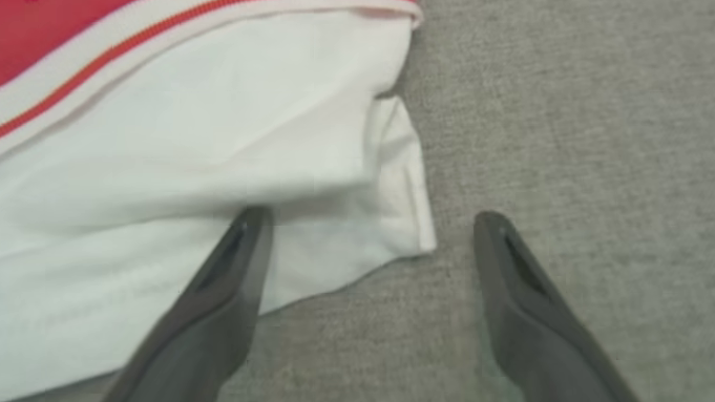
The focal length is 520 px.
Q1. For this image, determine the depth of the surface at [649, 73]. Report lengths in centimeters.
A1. Roughly 11.8cm from the viewpoint.

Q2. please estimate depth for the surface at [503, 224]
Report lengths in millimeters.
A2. About 99mm.

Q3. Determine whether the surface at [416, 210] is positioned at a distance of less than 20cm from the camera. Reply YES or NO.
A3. YES

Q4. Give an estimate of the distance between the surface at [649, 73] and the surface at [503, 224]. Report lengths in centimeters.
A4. Around 5.6cm.

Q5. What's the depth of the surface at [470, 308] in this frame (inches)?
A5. Approximately 4.0in.

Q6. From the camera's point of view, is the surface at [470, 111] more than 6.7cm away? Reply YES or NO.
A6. YES

